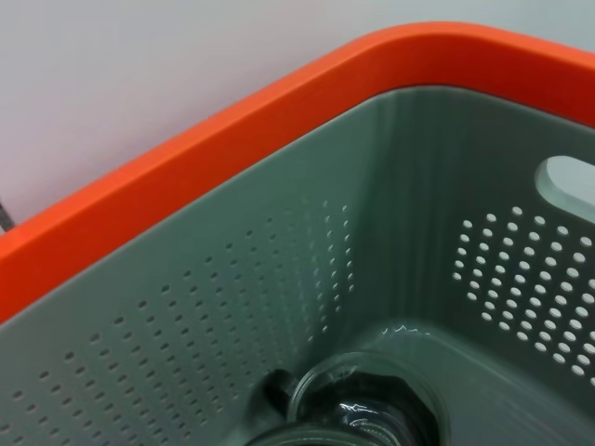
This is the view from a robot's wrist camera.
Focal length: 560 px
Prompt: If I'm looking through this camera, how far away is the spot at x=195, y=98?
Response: It's roughly 22.7 centimetres from the lens.

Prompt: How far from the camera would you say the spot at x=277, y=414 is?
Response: Close to 31.3 centimetres.

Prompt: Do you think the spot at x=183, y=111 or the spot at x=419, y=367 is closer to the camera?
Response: Going with the spot at x=183, y=111.

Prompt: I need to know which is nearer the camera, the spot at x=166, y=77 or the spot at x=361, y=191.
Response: The spot at x=166, y=77 is nearer the lens.

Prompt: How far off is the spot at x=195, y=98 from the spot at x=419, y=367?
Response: My estimate is 20.4 centimetres.

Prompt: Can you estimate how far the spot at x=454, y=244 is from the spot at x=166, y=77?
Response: Somewhere around 16.2 centimetres.

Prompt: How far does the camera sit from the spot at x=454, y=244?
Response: Looks like 28.8 centimetres.

